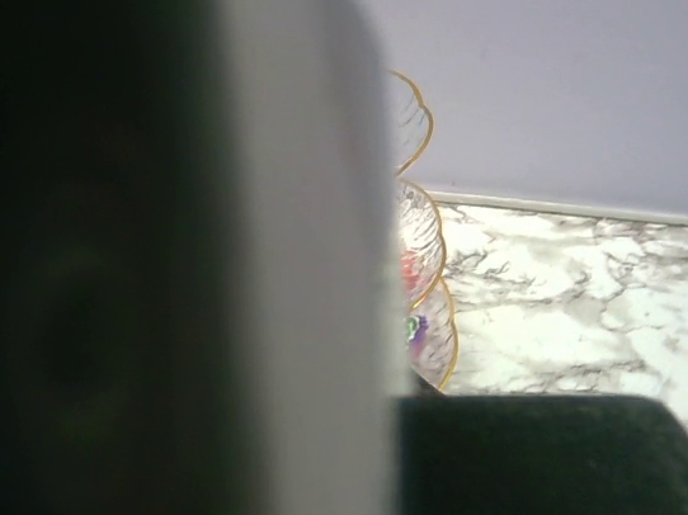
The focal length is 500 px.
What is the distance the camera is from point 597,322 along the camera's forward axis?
1.562ft

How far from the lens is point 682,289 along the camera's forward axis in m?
0.496

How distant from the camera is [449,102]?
53.3 centimetres

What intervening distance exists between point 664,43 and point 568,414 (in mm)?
535

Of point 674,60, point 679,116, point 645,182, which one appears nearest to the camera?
point 674,60

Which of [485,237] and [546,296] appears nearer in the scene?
[546,296]

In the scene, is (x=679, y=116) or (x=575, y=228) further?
(x=575, y=228)

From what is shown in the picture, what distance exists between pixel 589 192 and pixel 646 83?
141 millimetres

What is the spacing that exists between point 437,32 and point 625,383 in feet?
1.208

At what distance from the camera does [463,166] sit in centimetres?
59.2

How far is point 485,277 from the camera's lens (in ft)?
1.704

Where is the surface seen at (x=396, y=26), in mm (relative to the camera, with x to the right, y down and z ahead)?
(52, -228, 483)

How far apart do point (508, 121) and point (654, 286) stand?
226 mm

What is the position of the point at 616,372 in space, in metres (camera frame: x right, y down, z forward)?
(0.242, 0.102, 0.442)

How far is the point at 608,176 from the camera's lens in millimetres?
560

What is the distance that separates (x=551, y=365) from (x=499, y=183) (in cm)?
23.9

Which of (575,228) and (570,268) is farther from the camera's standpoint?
(575,228)

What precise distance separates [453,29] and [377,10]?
0.250 ft

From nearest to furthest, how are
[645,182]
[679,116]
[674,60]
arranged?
[674,60] < [679,116] < [645,182]

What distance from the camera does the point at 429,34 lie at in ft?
1.585

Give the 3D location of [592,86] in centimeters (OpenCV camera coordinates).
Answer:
(24.6, -17.0, 48.7)

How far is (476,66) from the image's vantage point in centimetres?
49.8

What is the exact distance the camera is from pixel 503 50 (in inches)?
18.90
